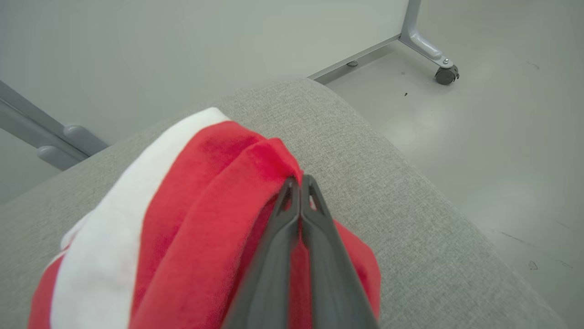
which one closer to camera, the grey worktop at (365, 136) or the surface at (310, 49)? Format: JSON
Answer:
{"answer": "grey worktop at (365, 136)"}
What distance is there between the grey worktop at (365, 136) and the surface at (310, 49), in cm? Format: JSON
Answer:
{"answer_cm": 47.1}
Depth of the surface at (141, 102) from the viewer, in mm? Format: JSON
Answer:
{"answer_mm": 477}
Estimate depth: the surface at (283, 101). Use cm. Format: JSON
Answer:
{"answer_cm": 22.1}
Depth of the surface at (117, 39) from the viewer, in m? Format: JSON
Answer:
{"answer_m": 0.374}
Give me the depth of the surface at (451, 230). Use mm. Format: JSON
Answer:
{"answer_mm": 152}
